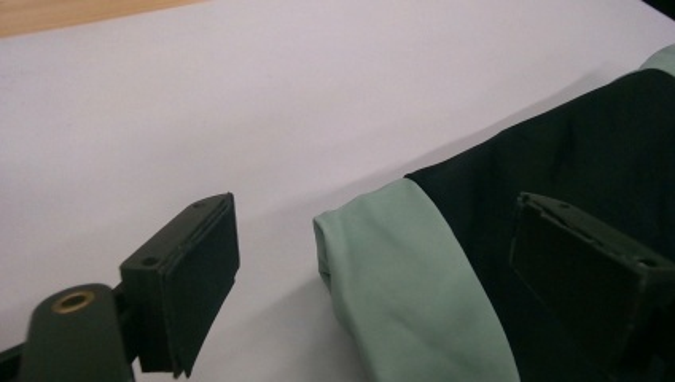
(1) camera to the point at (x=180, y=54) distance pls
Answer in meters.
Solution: 0.235
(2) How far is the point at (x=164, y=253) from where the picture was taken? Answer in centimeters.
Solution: 6.6
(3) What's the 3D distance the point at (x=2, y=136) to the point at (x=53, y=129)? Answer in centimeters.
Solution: 2.2
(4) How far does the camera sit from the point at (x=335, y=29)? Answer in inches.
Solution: 10.9
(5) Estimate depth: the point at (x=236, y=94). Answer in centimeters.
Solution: 22.2
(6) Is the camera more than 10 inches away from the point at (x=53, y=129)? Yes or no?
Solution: no
